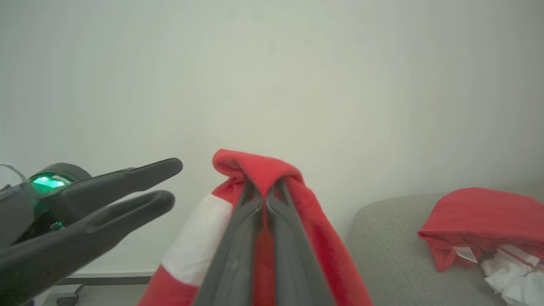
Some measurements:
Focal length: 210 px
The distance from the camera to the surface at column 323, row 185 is sixty-four centimetres.
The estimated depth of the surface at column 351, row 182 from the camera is sixty-three centimetres.
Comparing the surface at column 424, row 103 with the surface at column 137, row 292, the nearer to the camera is the surface at column 424, row 103.
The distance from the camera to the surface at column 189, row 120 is fifty-nine centimetres.
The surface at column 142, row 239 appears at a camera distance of seventy-one centimetres.
